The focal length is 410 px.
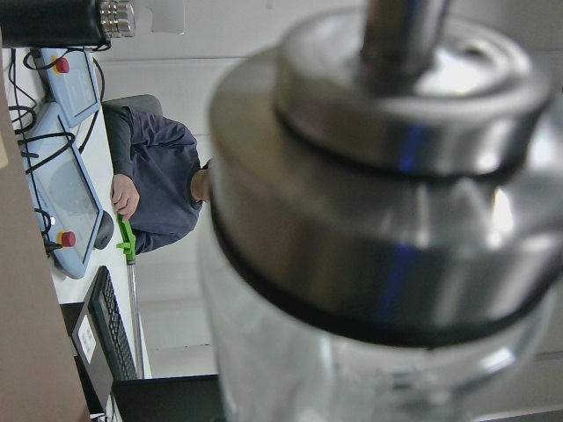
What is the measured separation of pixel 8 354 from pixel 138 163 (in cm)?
104.8

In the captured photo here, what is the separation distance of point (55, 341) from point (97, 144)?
2.138ft

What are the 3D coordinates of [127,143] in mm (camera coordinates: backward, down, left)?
(-1334, -217, 510)

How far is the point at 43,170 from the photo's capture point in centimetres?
71.3

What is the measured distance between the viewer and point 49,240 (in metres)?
0.701

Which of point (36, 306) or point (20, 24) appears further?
point (20, 24)

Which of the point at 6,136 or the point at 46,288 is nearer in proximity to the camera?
the point at 6,136

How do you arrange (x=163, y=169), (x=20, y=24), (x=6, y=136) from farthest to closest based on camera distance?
(x=163, y=169), (x=20, y=24), (x=6, y=136)

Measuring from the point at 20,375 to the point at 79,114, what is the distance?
1.962 ft

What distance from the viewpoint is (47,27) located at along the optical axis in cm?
56.9

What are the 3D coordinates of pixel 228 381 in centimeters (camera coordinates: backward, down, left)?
(-35.3, 14.9, 4.7)

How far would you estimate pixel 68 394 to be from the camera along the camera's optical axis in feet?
1.893

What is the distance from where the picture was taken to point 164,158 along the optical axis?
57.48 inches

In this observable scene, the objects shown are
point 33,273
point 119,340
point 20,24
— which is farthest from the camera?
point 119,340

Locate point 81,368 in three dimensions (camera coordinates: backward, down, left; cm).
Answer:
(-72.8, 28.6, 36.1)

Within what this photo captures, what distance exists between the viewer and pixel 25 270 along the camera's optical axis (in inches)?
19.25

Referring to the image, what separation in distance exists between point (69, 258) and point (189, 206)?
0.765 metres

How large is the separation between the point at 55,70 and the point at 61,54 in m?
0.045

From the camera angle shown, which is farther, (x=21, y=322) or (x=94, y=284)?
(x=94, y=284)

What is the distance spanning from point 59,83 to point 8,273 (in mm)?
483

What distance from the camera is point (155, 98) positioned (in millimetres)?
1527

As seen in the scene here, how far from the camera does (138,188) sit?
1446 mm

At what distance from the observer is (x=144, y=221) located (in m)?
1.480
